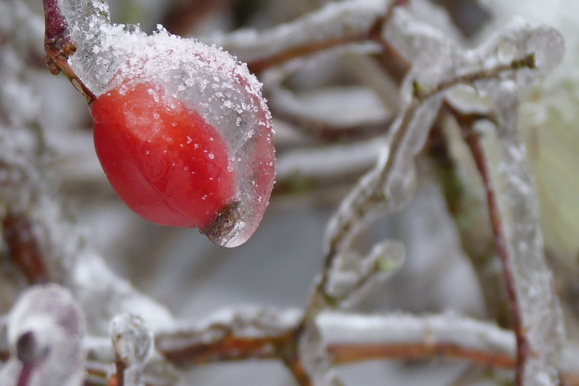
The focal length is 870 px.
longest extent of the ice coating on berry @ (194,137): 2 centimetres.
